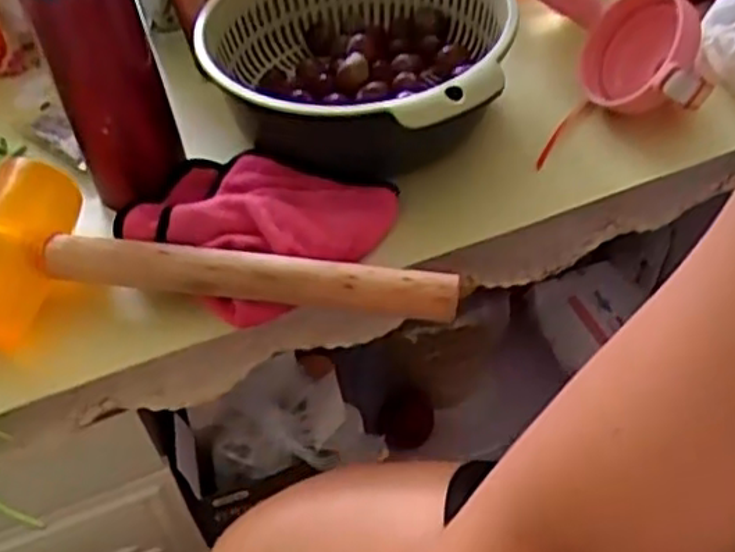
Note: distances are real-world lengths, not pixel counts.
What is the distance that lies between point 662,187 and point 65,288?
41.3cm

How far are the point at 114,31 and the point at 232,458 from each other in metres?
0.362

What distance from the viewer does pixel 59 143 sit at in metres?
0.649

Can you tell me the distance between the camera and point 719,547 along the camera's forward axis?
0.317 m

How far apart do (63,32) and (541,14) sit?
42.6cm

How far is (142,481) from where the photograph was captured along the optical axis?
2.106ft

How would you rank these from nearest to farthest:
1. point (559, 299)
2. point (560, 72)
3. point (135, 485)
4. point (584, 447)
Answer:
point (584, 447), point (135, 485), point (560, 72), point (559, 299)

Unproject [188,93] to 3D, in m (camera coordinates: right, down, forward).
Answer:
(-0.178, -0.179, 0.830)

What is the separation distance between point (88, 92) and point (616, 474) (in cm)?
38.6

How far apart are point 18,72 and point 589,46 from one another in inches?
18.88

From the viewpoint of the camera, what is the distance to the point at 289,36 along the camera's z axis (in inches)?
27.98

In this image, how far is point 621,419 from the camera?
310 millimetres

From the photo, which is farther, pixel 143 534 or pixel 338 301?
pixel 143 534

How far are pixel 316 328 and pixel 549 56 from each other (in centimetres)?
38.6

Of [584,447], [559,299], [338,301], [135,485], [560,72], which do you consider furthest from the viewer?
[559,299]

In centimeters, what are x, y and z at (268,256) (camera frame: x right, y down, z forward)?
(-6.0, -1.1, 50.3)

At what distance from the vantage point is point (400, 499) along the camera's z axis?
0.443 metres

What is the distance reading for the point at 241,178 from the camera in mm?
585

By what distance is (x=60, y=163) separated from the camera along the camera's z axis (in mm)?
637

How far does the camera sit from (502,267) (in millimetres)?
582

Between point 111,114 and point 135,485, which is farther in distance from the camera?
point 135,485

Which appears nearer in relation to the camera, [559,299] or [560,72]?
[560,72]

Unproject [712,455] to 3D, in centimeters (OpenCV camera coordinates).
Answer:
(12.3, 6.4, 29.4)
